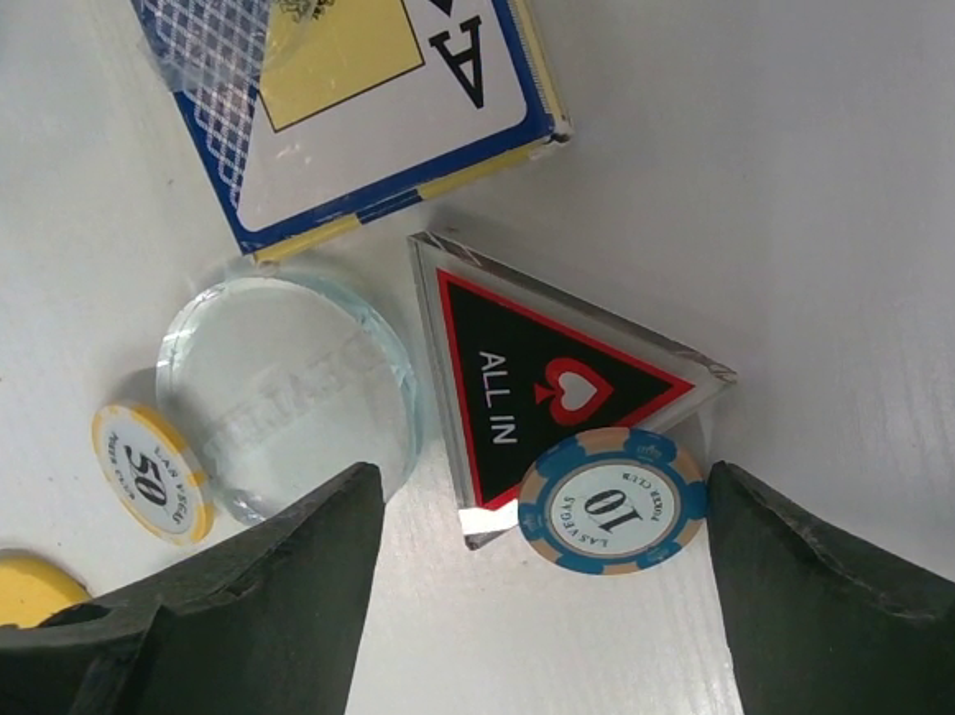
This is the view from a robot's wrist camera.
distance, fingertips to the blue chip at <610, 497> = 1.6 cm
